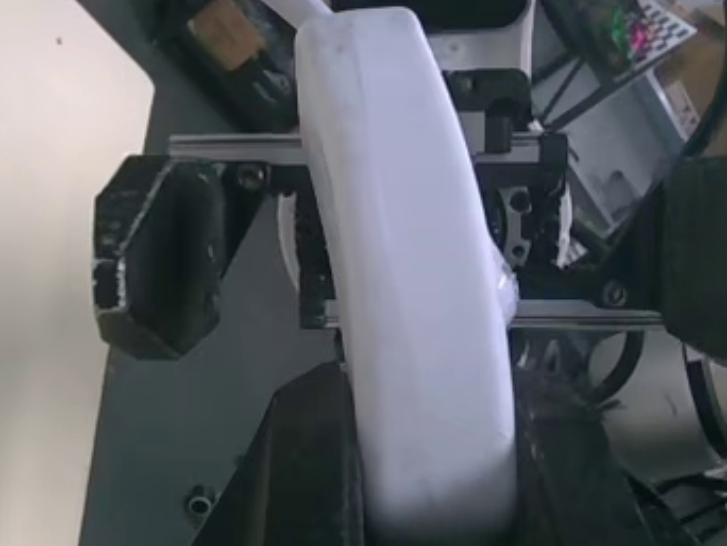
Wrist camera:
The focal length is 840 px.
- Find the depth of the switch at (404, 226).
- Roughly 7.9 cm.
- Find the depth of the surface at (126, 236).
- Roughly 11.2 cm.
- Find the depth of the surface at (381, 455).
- Roughly 7.4 cm.
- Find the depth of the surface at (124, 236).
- Roughly 11.2 cm.
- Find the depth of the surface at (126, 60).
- Roughly 59.8 cm.
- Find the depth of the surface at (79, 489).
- Roughly 30.4 cm.
